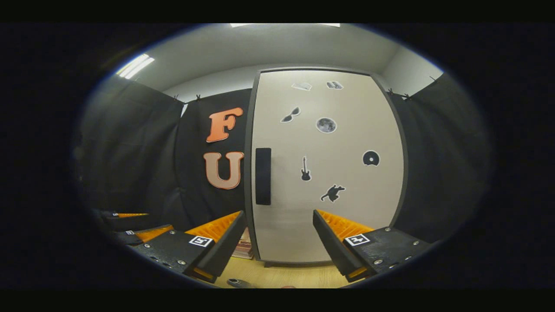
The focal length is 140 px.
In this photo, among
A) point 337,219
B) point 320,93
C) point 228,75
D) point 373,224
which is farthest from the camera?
point 228,75

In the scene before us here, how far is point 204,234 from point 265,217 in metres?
0.216

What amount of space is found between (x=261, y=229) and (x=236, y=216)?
0.193m

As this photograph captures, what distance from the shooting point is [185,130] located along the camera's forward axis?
891 mm

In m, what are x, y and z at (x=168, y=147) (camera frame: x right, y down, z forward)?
(-0.826, -0.099, 0.791)

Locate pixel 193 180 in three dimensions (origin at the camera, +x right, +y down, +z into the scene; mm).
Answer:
(-623, 179, 863)

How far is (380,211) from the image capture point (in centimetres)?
23.1

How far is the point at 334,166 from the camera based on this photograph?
27.3 centimetres

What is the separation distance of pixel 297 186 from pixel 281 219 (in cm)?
9.3

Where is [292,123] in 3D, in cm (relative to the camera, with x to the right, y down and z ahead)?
(3.2, -9.6, 30.8)

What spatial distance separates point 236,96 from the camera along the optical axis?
0.935 m

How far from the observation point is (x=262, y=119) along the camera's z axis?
325 millimetres

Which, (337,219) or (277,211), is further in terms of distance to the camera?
(277,211)

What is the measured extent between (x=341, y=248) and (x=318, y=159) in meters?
0.231

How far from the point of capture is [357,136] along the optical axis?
0.897 feet

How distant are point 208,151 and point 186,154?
0.192 m

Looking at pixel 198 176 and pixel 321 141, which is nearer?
pixel 321 141

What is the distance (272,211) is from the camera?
0.281m

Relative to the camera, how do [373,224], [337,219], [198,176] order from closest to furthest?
[337,219]
[373,224]
[198,176]

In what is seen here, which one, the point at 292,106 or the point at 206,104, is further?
the point at 206,104

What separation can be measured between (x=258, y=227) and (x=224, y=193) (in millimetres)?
681

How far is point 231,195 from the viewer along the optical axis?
0.871 meters

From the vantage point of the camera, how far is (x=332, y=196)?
26.2 cm
